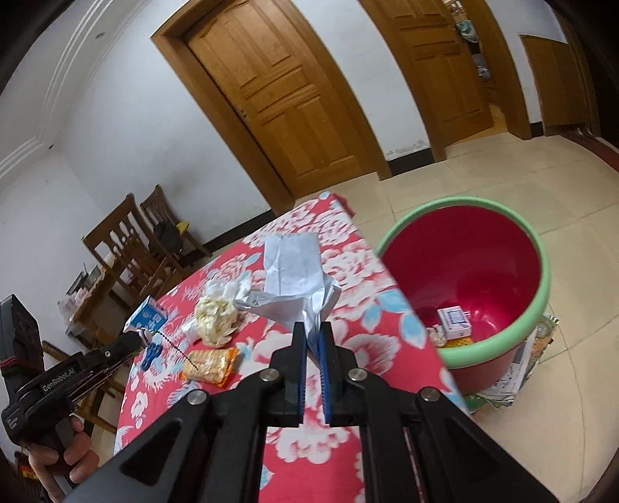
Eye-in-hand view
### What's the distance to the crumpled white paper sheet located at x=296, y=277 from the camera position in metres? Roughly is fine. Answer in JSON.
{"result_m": 0.14}

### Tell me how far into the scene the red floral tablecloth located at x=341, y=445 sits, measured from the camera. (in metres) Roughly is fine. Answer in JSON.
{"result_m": 0.14}

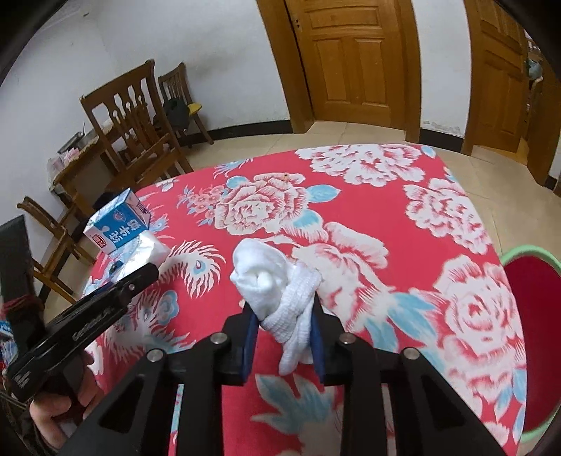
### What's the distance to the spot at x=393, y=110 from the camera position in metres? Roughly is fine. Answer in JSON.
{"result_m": 1.25}

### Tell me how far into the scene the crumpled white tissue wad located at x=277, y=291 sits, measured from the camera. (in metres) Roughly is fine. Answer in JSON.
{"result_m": 0.10}

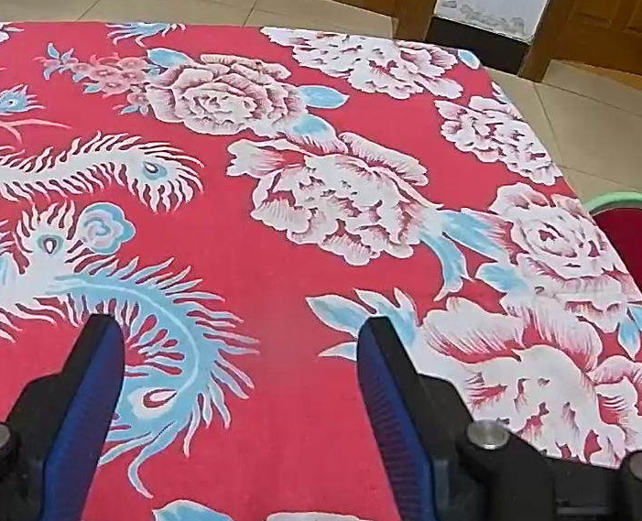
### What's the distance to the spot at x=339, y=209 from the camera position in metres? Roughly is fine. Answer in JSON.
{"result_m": 0.34}

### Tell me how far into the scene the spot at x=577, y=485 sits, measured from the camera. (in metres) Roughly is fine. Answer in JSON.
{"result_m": 0.08}

